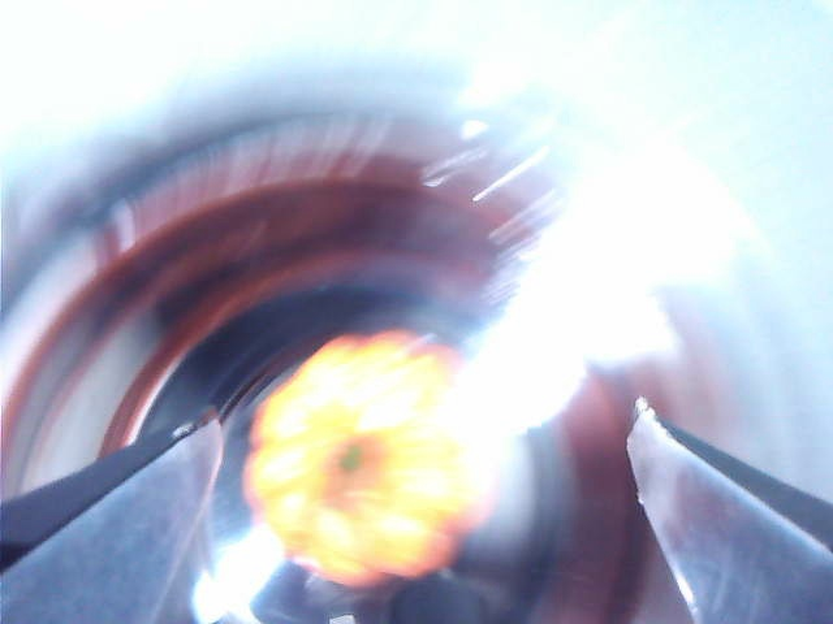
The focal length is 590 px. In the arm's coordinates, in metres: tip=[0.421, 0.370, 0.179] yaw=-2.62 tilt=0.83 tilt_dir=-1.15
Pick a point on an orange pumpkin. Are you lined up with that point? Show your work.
Orange pumpkin: at (350, 475)
Going straight down, the gripper lands at: (405, 468)
Gap right in the image ≈ -0.017 m
Gap up in the image ≈ -0.002 m
Image right, in the arm's axes = (cos(yaw), sin(yaw)) = (cos(-2.62), sin(-2.62)) = (-0.867, -0.498)
Image up, in the arm's axes = (-sin(yaw), cos(yaw)) = (0.498, -0.867)
Move = gap right × image right + gap up × image up = -0.017 × (-0.867, -0.498) + (-0.002) × (0.498, -0.867) = (0.014, 0.010) m
Target = tip + move = (0.421, 0.370) + (0.014, 0.010) = (0.435, 0.380) m
Distance to move = √(0.014² + 0.010²) = 0.017 m
Lined up (within 0.02 m)? 0.017 < 0.02, so yes
